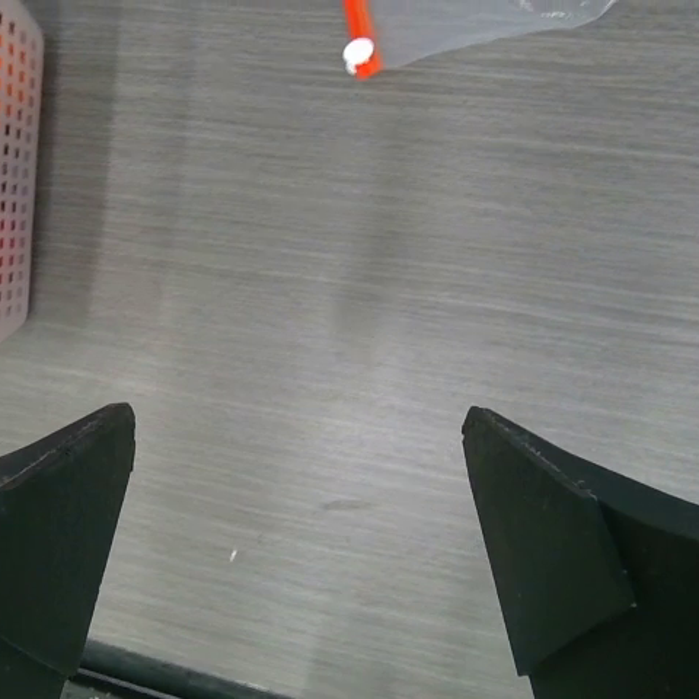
Q: Is the white slider located at (356, 48) less than 40 cm from the gripper's fingertips?
A: yes
